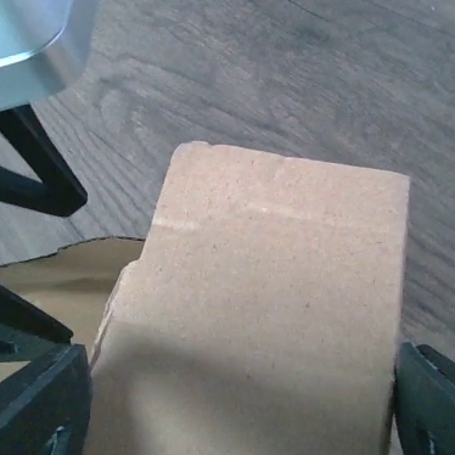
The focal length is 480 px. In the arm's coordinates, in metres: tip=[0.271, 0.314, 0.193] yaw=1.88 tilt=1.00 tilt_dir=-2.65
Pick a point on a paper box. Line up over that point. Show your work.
Paper box: at (246, 326)
Going straight down, the gripper lands at: (247, 376)
Error right in the image: about -0.001 m
Error up in the image: about 0.011 m
Image right, in the arm's axes = (cos(yaw), sin(yaw)) = (cos(1.88), sin(1.88)) = (-0.304, 0.953)
Image up, in the arm's axes = (-sin(yaw), cos(yaw)) = (-0.953, -0.304)
Move = error right * image right + error up * image up = -0.001 * (-0.304, 0.953) + 0.011 * (-0.953, -0.304) = (-0.010, -0.004) m
New position = tip + move = (0.271, 0.314) + (-0.010, -0.004) = (0.261, 0.310) m
Length of the move = sqrt((-0.010)^2 + (-0.004)^2) = 0.011 m
Lined up already (within 0.02 m)? 0.011 < 0.02, so yes
